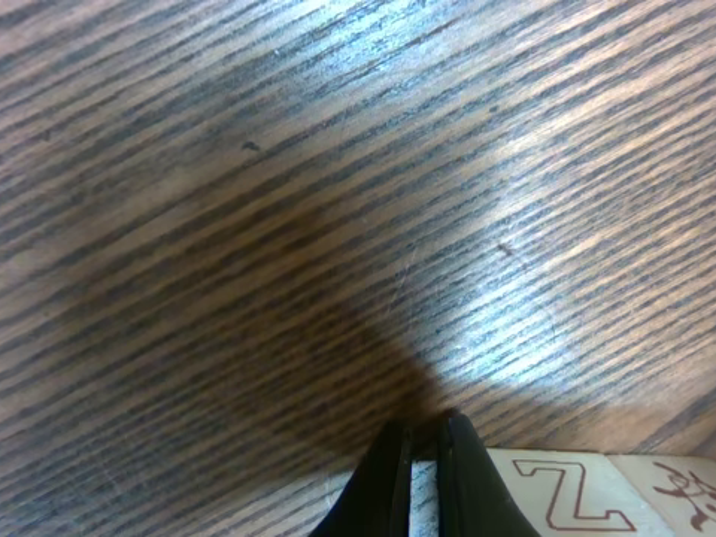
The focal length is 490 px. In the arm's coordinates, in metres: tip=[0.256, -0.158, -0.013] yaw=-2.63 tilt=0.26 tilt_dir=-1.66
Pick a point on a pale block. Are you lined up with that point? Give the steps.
Pale block: at (578, 498)
Going straight down, the gripper lands at: (409, 438)
Offset right in the picture ~ 0.028 m
Offset up in the picture ~ -0.004 m
Picture right, in the arm's axes = (cos(yaw), sin(yaw)) = (cos(-2.63), sin(-2.63)) = (-0.872, -0.490)
Picture up, in the arm's axes = (-sin(yaw), cos(yaw)) = (0.490, -0.872)
Move = offset right * picture right + offset up * picture up = 0.028 * (-0.872, -0.490) + (-0.004) * (0.490, -0.872) = (-0.026, -0.010) m
New position = tip + move = (0.256, -0.158) + (-0.026, -0.010) = (0.230, -0.168) m
Length of the move = sqrt((-0.026)**2 + (-0.010)**2) = 0.028 m
Lined up (within 0.02 m)? 0.028 >= 0.02, so no
